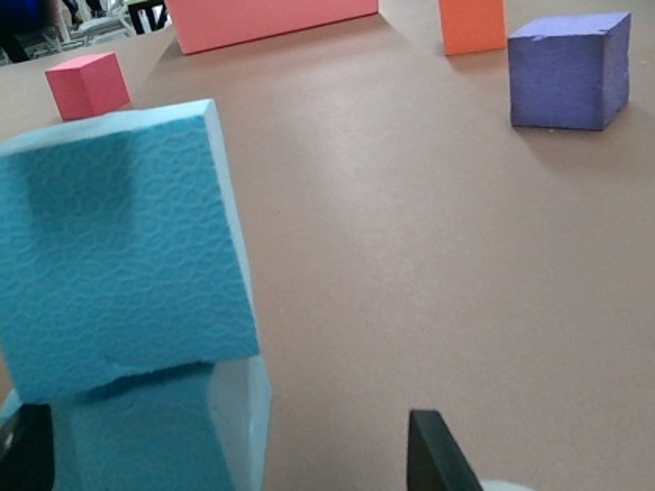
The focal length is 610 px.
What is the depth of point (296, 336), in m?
0.264
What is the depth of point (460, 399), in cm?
21.3
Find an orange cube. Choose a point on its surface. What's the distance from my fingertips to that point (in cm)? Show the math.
Where the fingertips would meet: pixel (236, 421), depth ~ 16.4 cm
Orange cube: pixel (471, 3), depth ~ 59.1 cm
Forward = object depth - fingertip depth = 59.1 - 16.4 = 42.7 cm
Right of the fingertips ~ 20.2 cm
Down from the fingertips ~ -25.3 cm
Distance = sqrt(forward**2 + right**2 + down**2) = sqrt(42.7**2 + 20.2**2 + (-25.3)**2) = 53.6 cm
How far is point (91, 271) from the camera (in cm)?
13.8
